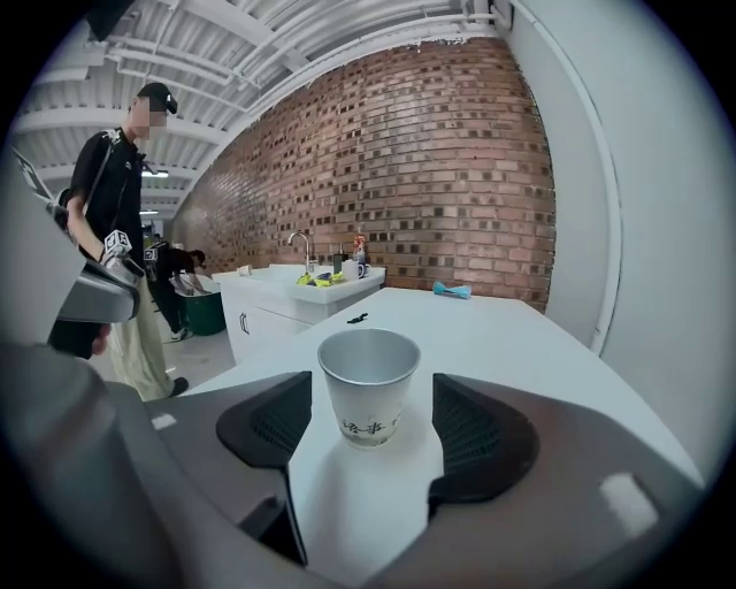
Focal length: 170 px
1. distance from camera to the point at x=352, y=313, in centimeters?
44.7 centimeters
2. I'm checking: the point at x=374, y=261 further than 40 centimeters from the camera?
yes
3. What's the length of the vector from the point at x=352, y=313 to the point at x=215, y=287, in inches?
103.1 inches
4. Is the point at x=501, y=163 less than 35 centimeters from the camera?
no
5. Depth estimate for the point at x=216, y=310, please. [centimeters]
177.6 centimeters
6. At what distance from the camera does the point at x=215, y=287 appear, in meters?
1.965 meters
